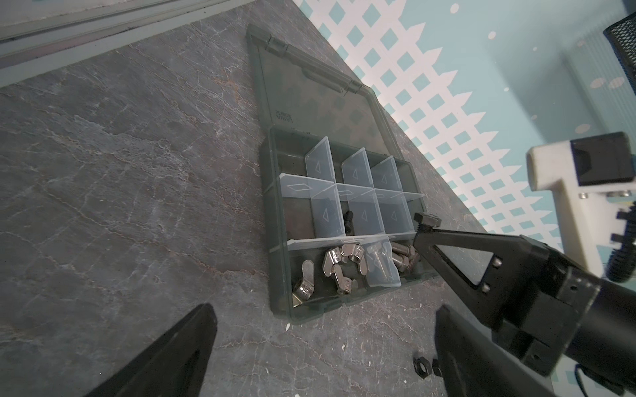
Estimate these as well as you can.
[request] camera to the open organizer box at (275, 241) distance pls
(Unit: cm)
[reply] 22.5 cm
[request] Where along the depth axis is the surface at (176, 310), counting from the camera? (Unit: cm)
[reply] 18.7 cm
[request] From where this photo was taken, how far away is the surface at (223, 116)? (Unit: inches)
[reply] 11.0 in
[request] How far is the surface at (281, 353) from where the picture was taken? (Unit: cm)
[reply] 22.4 cm
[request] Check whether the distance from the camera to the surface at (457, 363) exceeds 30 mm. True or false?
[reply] true
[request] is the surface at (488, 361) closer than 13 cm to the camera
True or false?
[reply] true
